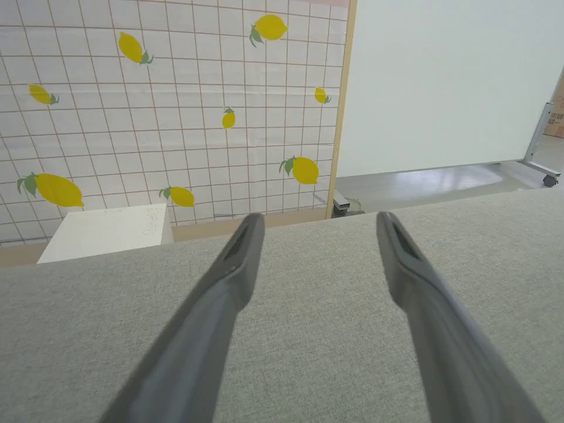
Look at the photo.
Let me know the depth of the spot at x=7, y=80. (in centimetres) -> 56.4
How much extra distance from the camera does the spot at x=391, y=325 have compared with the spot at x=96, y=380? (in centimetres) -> 2.9
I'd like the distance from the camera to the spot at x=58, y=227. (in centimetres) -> 74.5
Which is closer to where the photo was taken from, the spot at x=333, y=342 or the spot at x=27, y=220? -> spot at x=333, y=342
